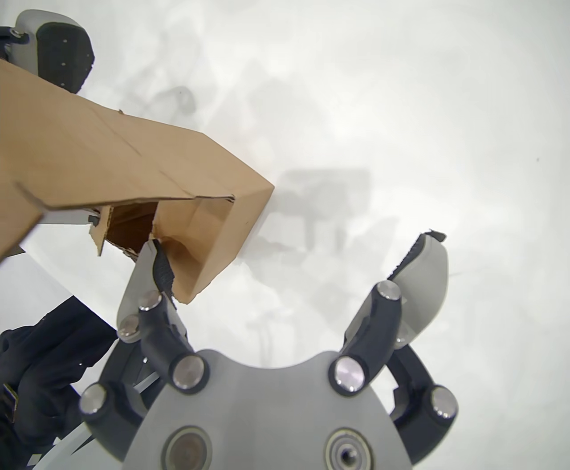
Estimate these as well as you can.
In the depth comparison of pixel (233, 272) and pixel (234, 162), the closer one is pixel (234, 162).
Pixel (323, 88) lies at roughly 15.1 centimeters from the camera.
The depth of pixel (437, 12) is 12.2 centimeters.
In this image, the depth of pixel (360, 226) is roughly 17.0 centimeters.
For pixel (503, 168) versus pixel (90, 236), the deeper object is pixel (90, 236).
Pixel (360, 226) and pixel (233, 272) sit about 12.6 centimeters from each other.
